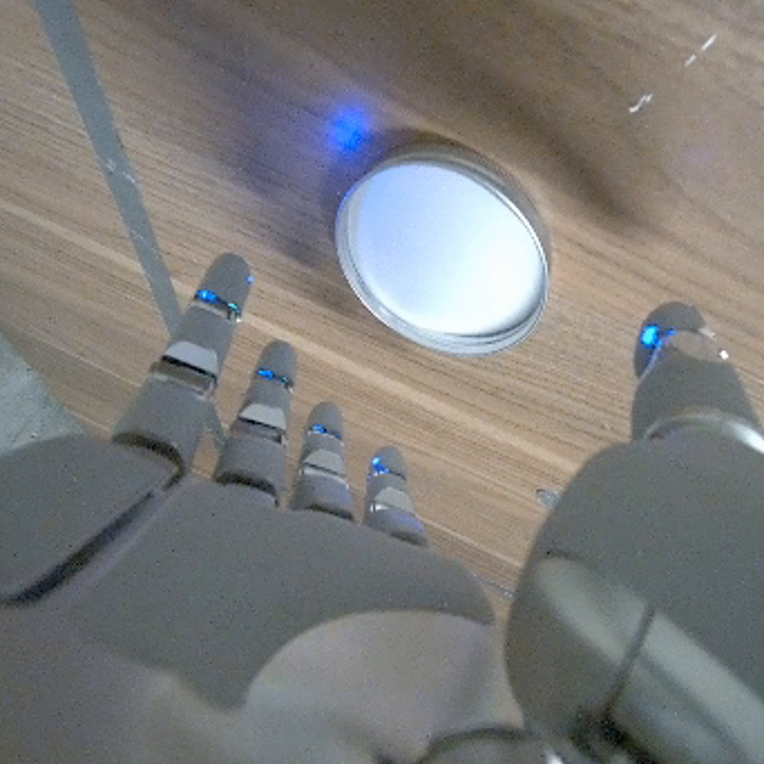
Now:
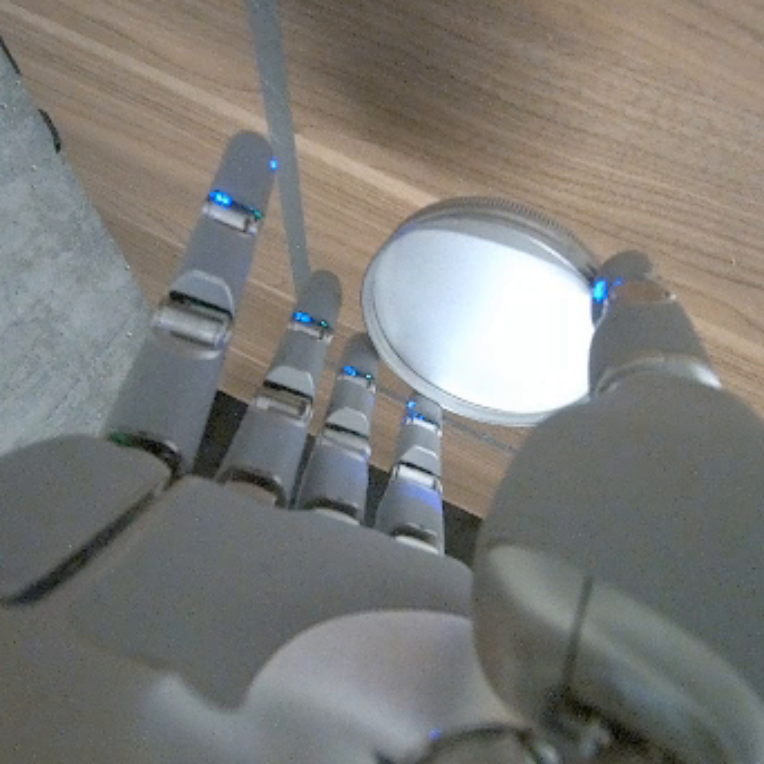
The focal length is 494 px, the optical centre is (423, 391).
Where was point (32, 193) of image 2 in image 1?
out of view
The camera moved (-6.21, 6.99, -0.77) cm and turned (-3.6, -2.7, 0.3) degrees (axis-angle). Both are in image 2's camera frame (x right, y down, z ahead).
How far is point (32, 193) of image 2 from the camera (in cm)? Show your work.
Match in image 1: out of view, so can't triangulate
Depth ≈ 40.5 cm
